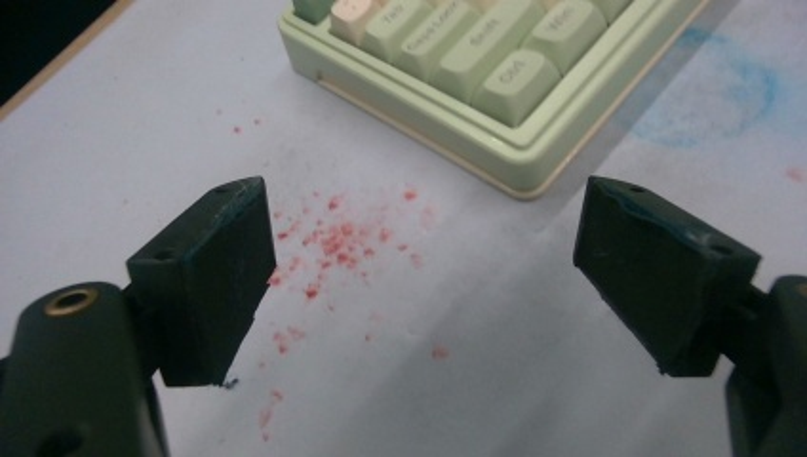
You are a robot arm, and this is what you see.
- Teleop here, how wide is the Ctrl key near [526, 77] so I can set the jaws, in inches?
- 0.9 in
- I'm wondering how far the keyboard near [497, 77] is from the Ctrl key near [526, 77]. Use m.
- 0.009 m
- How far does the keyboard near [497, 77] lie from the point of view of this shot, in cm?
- 12.5 cm
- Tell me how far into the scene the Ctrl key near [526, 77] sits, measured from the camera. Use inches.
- 4.8 in
